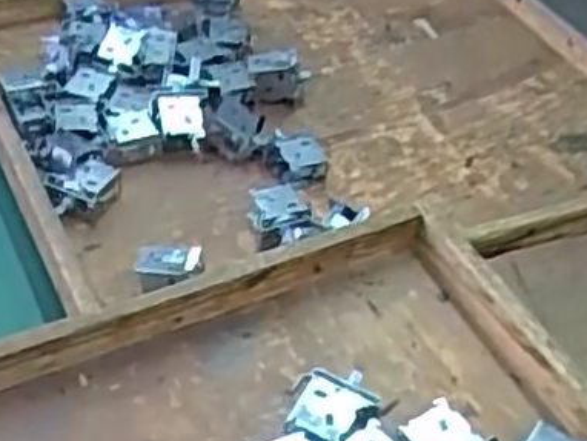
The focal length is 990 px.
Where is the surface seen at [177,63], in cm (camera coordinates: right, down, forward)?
(-8.5, -11.5, 72.5)

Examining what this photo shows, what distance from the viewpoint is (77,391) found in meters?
0.521

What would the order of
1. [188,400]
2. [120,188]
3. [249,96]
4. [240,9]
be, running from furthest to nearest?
1. [240,9]
2. [249,96]
3. [120,188]
4. [188,400]

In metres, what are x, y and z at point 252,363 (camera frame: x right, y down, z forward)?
(-0.022, 0.078, 0.536)

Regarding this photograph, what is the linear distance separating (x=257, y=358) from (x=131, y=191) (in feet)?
0.605

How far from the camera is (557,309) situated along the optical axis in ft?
1.952

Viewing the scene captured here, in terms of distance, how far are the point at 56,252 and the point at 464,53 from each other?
0.393m

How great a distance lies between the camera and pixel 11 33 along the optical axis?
77.1cm

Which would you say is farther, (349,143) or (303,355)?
(349,143)

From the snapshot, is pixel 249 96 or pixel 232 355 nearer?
pixel 232 355

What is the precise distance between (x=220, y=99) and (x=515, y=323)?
272mm

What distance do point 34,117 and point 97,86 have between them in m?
0.059

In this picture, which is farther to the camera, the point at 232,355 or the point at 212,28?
the point at 212,28

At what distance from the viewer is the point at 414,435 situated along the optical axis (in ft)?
1.594

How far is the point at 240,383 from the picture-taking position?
528mm

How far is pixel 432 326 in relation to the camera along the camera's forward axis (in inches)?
21.72

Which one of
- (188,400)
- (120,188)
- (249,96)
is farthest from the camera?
(249,96)

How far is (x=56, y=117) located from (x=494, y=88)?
1.115 feet

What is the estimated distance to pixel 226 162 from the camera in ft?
2.246

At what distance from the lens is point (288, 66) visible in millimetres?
728

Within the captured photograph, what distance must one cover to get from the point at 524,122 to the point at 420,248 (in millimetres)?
224

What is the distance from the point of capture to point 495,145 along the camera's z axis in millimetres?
728

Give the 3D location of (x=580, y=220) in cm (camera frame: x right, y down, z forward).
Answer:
(18.8, 0.0, 65.7)
